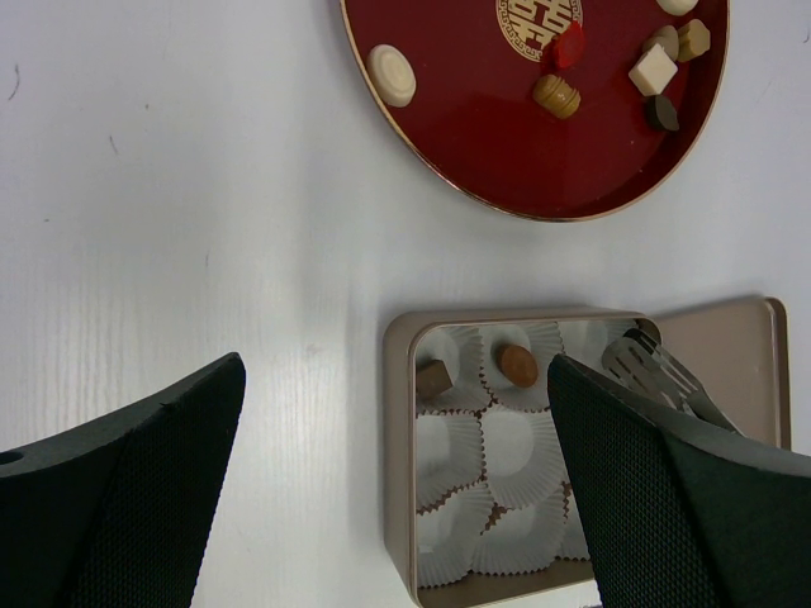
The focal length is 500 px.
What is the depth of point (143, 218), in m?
0.284
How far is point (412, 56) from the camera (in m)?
0.321
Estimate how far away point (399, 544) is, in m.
0.312
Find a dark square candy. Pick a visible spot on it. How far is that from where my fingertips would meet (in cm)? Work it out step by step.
Where the fingertips would meet: pixel (395, 367), depth ≈ 14.9 cm
Dark square candy: pixel (434, 376), depth ≈ 32.7 cm
Ahead = object depth - fingertip depth = 32.7 - 14.9 = 17.8 cm
Right of the fingertips ≈ 2.1 cm
Down from the fingertips ≈ 2.8 cm
Straight-line distance = √(ahead² + right² + down²) = √(17.8² + 2.1² + 2.8²) = 18.1 cm
